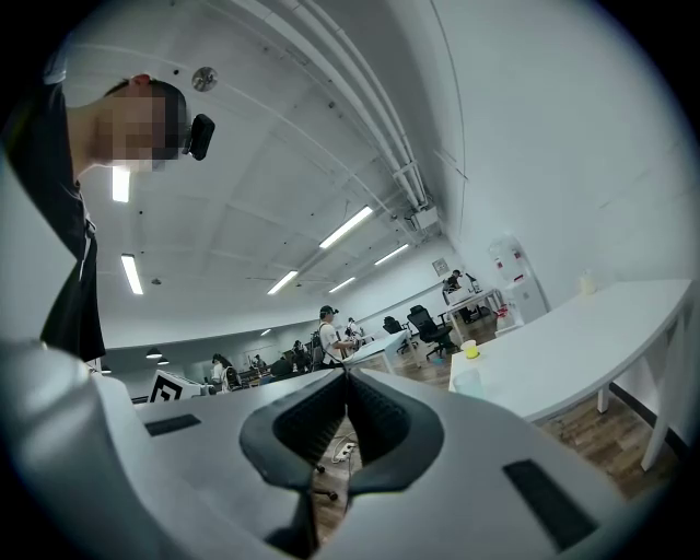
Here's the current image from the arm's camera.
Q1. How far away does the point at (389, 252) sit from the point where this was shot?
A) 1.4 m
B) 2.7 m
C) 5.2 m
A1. C

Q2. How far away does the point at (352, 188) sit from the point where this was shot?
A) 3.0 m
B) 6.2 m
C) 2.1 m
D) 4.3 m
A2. A

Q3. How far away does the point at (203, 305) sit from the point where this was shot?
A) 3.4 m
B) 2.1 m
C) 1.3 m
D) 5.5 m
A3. A

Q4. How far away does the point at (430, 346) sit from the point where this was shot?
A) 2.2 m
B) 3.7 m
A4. B

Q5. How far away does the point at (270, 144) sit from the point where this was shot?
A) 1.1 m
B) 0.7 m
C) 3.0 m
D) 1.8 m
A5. D

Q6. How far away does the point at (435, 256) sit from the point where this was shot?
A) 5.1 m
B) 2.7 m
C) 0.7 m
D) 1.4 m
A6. A

